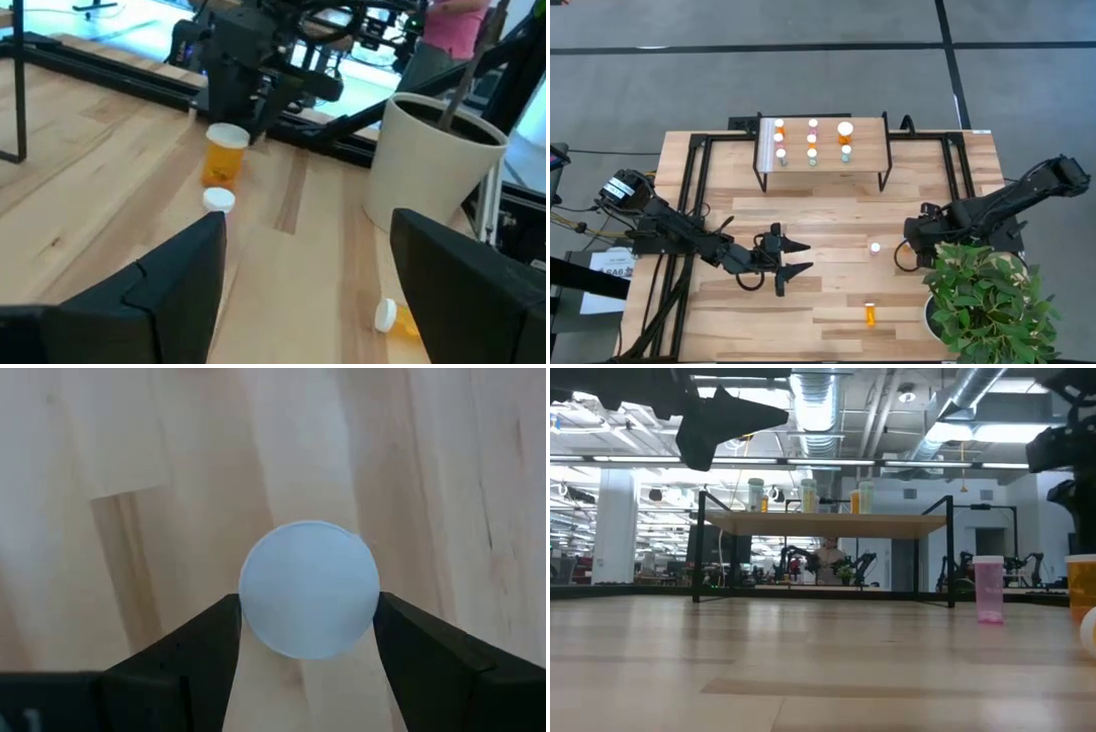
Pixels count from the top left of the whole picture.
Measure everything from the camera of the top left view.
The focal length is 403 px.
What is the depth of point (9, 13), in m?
0.335
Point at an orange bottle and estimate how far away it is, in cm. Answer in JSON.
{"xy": [227, 157], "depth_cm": 42.6}
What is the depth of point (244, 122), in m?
0.457
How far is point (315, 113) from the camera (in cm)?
73.2
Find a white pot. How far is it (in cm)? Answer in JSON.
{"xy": [430, 167], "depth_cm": 41.2}
